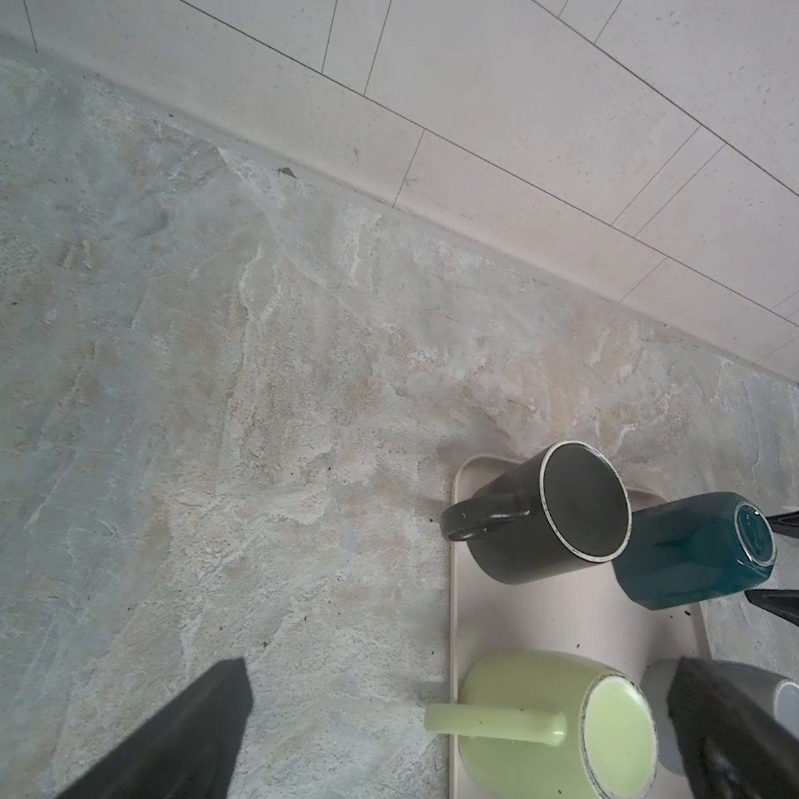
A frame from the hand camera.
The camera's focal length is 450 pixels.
Looking at this image, would you say the handle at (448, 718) sits within 300 mm of the gripper's fingertips in a direct line? Write 1 for yes and 0 for no.
1
Measured directly from the gripper's fingertips, is the black mug more than 400 mm away? Write 1 for yes and 0 for no.
0
